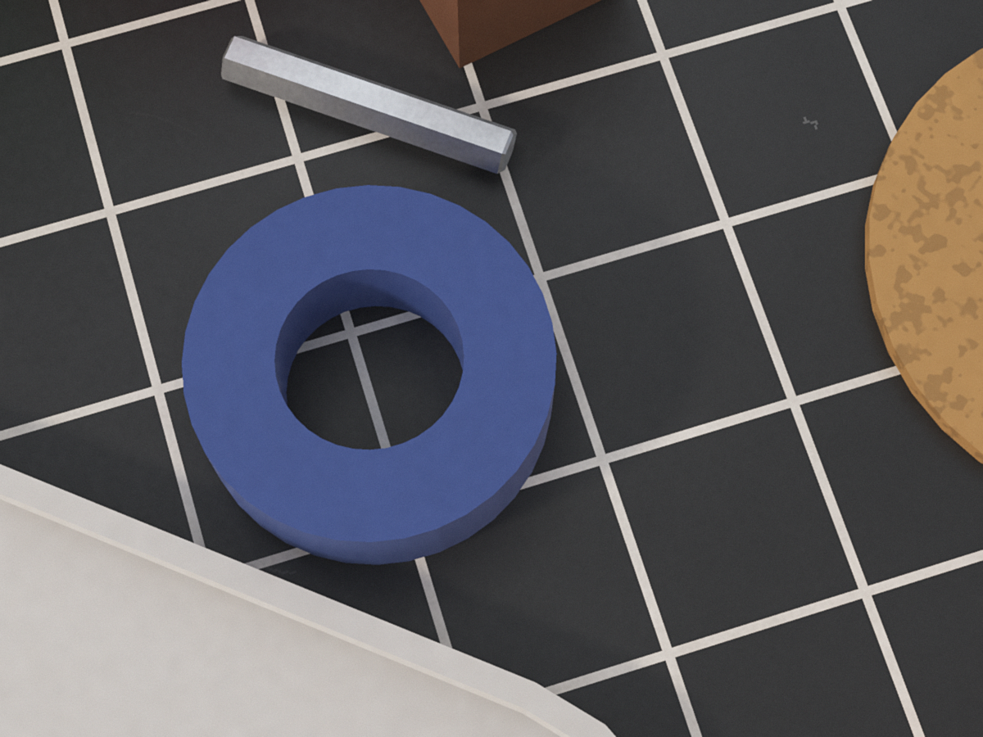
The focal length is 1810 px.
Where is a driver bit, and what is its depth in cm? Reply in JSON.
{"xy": [368, 104], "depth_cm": 33.1}
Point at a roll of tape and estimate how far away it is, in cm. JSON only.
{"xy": [328, 280], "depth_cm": 31.0}
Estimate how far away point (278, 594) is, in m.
0.302
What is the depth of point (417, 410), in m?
0.322
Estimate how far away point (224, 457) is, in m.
0.300
